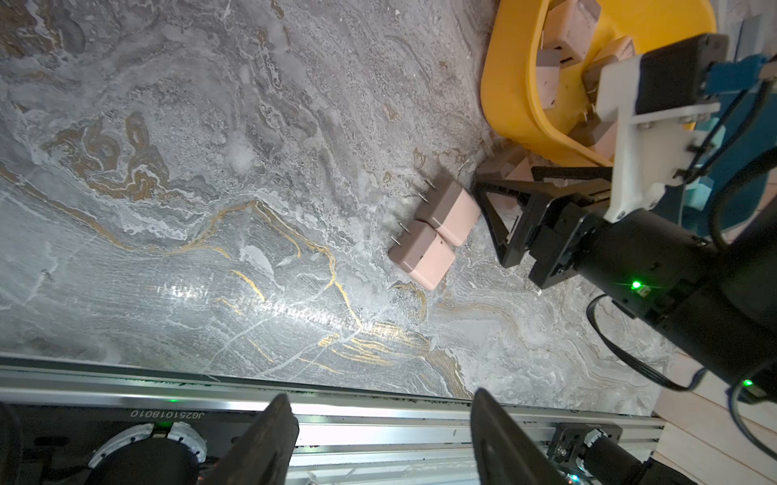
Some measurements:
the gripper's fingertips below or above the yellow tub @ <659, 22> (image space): below
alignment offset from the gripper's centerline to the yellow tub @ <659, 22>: 27.3 cm right, then 15.3 cm up
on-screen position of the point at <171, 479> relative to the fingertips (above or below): below
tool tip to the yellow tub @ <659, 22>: 41.2 cm
